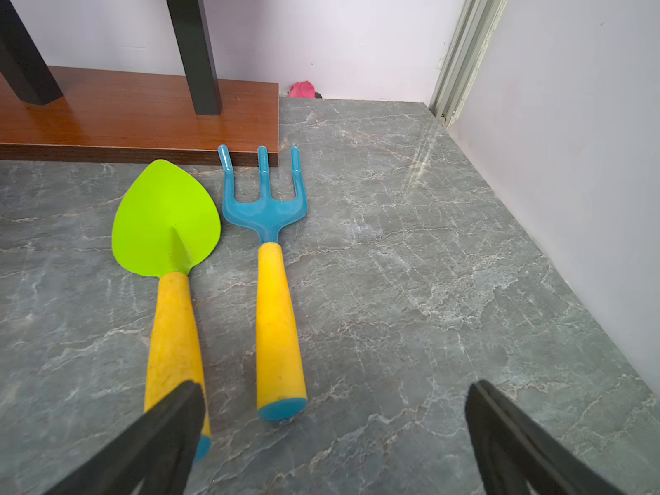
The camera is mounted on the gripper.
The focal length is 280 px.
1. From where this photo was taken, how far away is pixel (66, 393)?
14.9 cm
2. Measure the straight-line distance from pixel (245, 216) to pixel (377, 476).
18.2 cm
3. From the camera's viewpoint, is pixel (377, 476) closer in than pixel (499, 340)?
yes
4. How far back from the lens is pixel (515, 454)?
7.3 cm
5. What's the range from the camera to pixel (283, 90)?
40.6 cm
